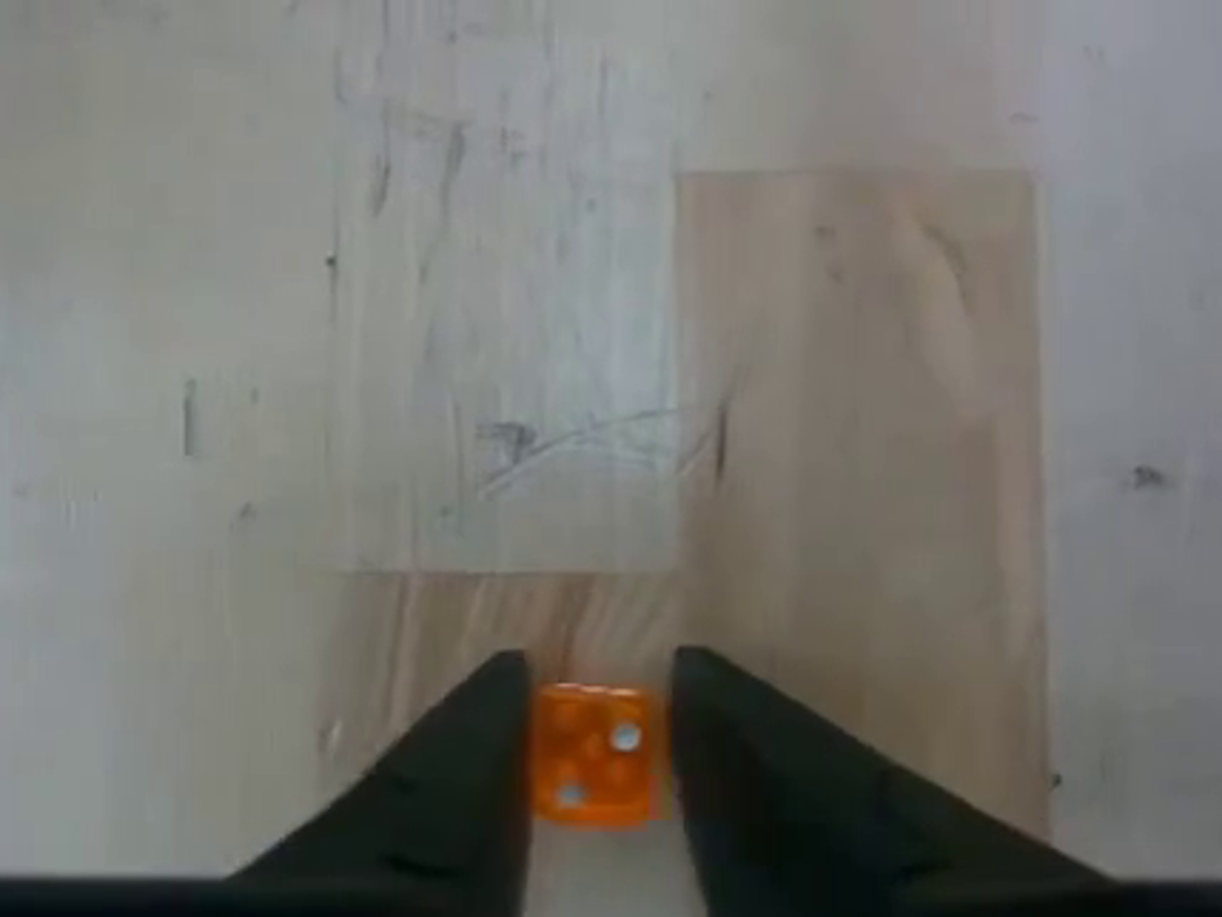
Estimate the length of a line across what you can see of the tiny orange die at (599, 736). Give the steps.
Actual span ≈ 1.6 cm
Opposite edges: (599, 684), (599, 827)
Span in the image = 827 - 684 = 143 px
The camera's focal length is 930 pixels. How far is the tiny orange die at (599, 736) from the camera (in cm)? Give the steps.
Distance from the camera = focal length * actual span / span in the image = 930 * 1.6 / 143 = 10.4 cm
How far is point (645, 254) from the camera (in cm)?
10.7
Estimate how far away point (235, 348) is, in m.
0.108
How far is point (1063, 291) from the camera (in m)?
0.105
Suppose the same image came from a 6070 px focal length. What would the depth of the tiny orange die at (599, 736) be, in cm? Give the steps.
Distance from the camera = focal length * actual span / span in the image = 6070 * 1.6 / 143 = 67.9 cm
